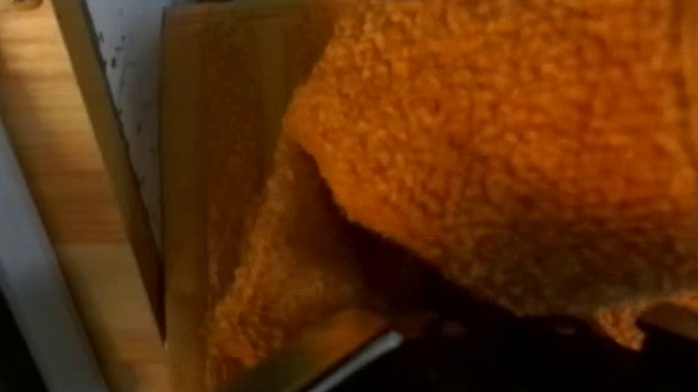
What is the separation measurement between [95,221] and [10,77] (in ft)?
0.14

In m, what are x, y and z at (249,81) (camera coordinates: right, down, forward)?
(-0.026, -0.031, 0.189)

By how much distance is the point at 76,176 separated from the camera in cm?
18.0

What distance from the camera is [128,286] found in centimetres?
19.7

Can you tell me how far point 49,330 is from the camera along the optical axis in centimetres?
19.7

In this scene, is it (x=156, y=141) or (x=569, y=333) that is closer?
(x=569, y=333)

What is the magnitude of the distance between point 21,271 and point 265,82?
8.2 centimetres

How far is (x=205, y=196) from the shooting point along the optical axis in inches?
7.70

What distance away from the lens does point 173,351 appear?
0.20 meters

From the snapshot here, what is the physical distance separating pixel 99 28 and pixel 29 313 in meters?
0.08

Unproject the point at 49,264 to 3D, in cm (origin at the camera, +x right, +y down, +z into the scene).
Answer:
(-8.2, 1.9, 19.2)

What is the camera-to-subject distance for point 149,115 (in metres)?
0.20

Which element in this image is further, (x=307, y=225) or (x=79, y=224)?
(x=79, y=224)

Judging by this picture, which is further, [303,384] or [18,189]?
[18,189]

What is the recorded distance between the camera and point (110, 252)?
0.626ft

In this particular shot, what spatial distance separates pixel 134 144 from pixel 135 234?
0.97 inches

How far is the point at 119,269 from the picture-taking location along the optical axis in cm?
19.4

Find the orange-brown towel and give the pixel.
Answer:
[514,132]
